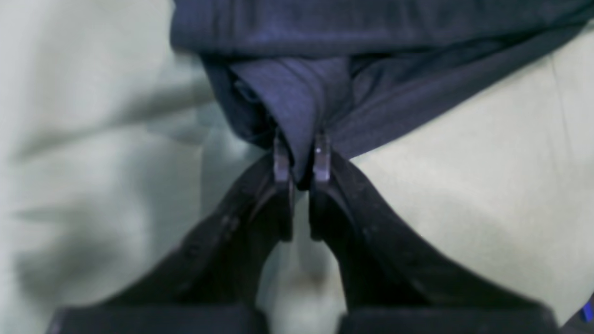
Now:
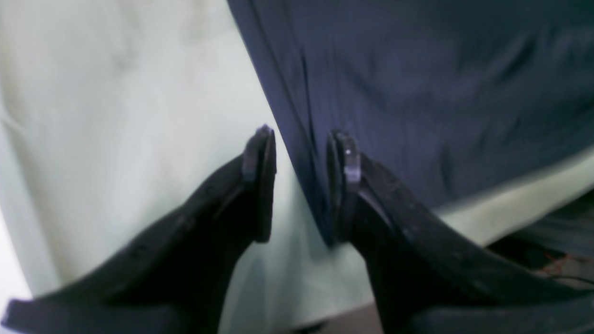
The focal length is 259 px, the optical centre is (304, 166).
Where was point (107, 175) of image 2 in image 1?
out of view
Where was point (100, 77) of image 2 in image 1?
out of view
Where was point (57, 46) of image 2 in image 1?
out of view
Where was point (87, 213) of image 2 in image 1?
out of view
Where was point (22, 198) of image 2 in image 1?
out of view
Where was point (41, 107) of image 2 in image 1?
out of view
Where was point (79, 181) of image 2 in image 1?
out of view
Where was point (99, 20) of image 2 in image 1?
out of view
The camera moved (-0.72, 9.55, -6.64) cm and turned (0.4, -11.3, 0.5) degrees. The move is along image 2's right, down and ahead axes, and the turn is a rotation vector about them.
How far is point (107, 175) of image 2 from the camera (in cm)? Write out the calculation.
Same point in image 1: out of view, so can't triangulate
Depth by eye: about 20.0 cm
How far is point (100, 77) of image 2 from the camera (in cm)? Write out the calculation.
Same point in image 1: out of view, so can't triangulate
Depth by eye: about 19.9 cm
